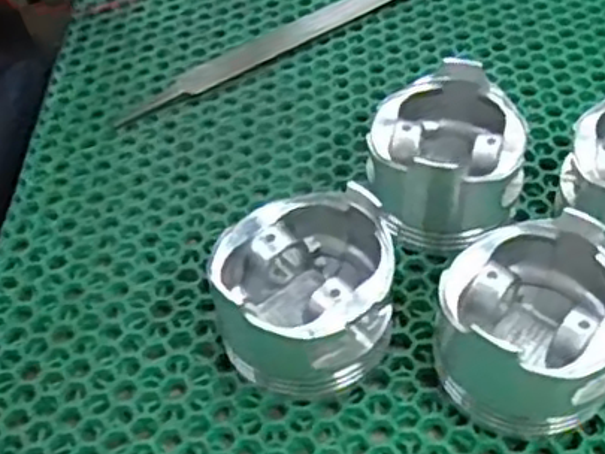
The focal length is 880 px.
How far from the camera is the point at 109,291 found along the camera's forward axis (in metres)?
0.405

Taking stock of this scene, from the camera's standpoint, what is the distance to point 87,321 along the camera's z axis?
1.295 ft

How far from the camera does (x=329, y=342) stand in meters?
0.336

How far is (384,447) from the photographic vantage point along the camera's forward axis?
1.128 feet

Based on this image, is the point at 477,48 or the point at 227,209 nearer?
the point at 227,209

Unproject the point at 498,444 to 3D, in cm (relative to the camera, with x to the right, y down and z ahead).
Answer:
(7.6, 8.4, 34.0)

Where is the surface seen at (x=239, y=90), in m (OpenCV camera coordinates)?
(-0.035, -0.076, 0.495)

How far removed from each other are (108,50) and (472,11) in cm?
22.1

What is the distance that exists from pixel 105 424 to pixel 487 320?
158 millimetres

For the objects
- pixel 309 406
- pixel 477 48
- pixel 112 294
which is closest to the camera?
pixel 309 406

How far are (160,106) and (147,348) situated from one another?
6.30 inches

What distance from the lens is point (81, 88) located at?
0.505 meters

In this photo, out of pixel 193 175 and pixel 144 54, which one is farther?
pixel 144 54

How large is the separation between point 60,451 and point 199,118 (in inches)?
7.87

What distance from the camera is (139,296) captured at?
1.317 feet

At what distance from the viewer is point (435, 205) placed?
396mm

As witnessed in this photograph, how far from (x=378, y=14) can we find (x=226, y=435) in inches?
11.38

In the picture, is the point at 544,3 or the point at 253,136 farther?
the point at 544,3

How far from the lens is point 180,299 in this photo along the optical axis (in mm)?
398

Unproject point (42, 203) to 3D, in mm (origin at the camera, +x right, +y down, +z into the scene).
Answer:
(-129, -12, 445)

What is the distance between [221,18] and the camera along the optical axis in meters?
0.544

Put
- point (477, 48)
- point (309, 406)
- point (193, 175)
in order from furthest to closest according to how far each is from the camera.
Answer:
point (477, 48), point (193, 175), point (309, 406)

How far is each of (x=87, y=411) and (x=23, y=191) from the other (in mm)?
139
